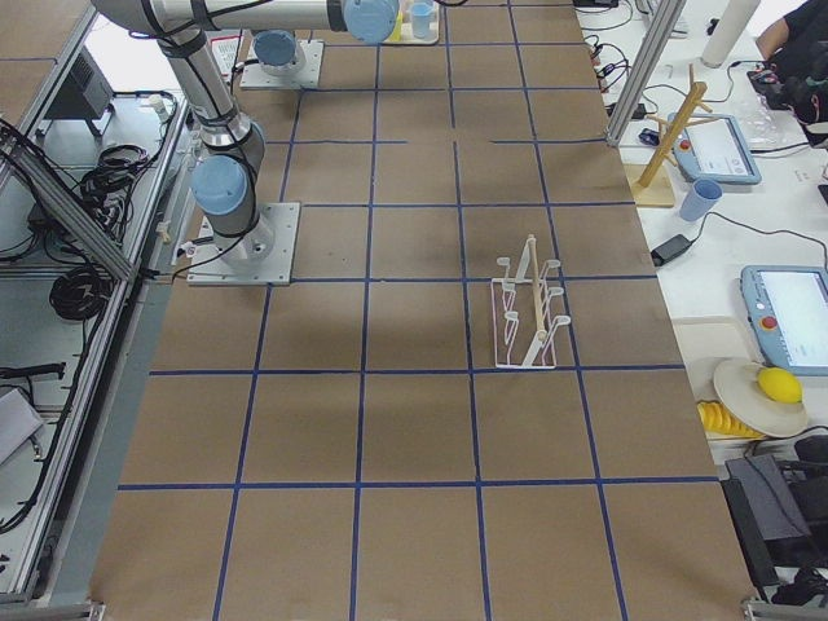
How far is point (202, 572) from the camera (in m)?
0.873
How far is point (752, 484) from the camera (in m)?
0.936
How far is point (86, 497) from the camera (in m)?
1.698
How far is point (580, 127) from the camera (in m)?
1.449
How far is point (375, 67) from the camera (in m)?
1.592
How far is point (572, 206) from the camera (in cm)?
129.8
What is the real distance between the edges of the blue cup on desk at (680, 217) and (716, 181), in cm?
12.4
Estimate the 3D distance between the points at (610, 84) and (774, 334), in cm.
97.4
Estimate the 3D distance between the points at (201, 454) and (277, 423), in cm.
16.1
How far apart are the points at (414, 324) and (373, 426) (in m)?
0.257
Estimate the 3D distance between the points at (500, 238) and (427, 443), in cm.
55.8
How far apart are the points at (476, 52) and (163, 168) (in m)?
1.564
